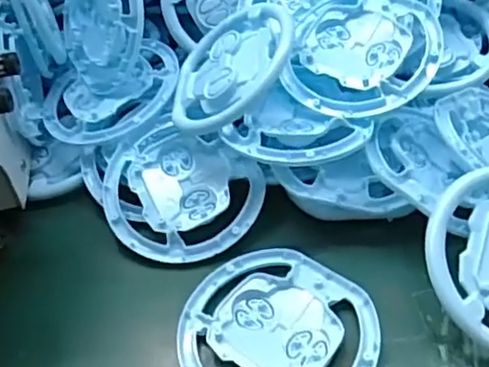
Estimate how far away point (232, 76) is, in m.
0.398
